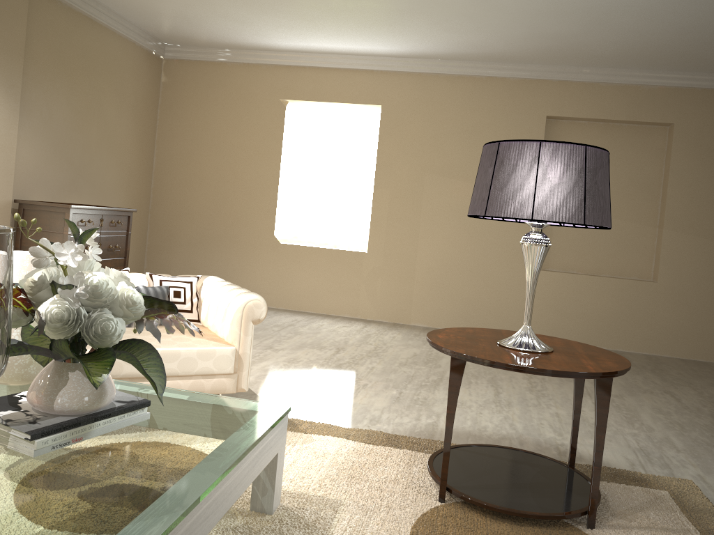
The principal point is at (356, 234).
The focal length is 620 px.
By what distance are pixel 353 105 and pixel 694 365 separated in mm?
3596

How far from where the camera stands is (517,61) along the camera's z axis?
5275 mm

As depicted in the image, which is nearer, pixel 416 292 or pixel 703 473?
pixel 703 473

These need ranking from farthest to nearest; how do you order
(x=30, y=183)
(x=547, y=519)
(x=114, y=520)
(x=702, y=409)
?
(x=114, y=520), (x=30, y=183), (x=702, y=409), (x=547, y=519)

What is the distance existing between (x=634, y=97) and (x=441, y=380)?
10.3 ft

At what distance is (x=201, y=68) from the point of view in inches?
232

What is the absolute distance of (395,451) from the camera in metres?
2.38

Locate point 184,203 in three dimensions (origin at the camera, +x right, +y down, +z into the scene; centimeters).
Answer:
(-165, -29, 592)

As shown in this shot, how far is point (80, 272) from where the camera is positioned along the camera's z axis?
1432 millimetres

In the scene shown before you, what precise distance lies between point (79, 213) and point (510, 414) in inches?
120

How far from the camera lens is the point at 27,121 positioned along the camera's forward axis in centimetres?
425

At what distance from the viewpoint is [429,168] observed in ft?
18.0

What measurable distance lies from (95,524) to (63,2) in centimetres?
507

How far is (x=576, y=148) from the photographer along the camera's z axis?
191 cm

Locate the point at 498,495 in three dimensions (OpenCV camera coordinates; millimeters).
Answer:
(451, 831, 1962)

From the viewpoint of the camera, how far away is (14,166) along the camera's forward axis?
4086 millimetres

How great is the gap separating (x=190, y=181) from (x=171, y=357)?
3.84 m

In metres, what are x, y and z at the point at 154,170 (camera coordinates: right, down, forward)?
(-1.96, -0.62, 5.97)

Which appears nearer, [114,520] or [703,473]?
[703,473]

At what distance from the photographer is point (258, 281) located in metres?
5.79

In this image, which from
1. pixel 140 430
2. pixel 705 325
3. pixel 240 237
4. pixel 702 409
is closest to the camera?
pixel 702 409

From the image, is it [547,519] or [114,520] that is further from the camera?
[114,520]

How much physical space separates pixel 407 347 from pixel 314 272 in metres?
1.49
